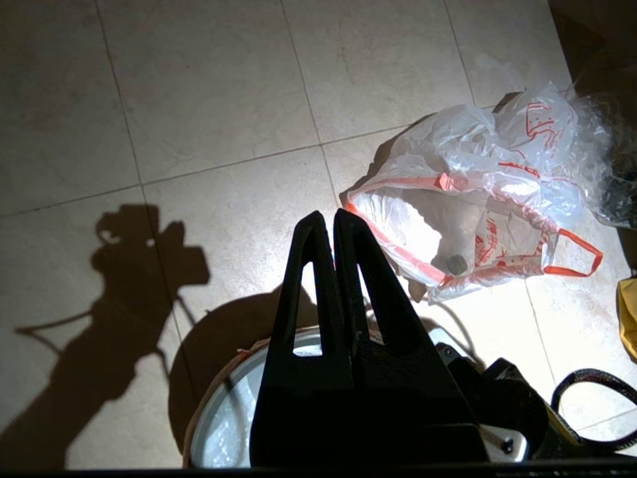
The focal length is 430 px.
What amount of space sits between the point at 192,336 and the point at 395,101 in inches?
20.13

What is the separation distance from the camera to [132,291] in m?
0.662

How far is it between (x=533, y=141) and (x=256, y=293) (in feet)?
1.534

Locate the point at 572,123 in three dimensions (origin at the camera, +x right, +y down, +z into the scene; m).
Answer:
(0.367, -0.168, 0.652)

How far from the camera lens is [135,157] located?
68.0 centimetres

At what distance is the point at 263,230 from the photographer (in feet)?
2.291

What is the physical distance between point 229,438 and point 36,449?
1.370 ft

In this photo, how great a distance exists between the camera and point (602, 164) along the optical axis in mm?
744

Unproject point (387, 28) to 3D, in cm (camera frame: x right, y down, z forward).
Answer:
(11.6, -36.0, 74.9)

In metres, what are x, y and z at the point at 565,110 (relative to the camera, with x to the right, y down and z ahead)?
(0.358, -0.187, 0.653)

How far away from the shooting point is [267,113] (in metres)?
0.713

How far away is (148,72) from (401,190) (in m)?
0.453

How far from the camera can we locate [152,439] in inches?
25.59

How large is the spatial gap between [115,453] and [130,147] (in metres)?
0.480

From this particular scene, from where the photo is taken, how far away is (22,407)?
0.622 meters

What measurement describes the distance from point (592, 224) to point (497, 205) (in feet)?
1.050

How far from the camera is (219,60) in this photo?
0.711m

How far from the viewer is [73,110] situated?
67.4cm
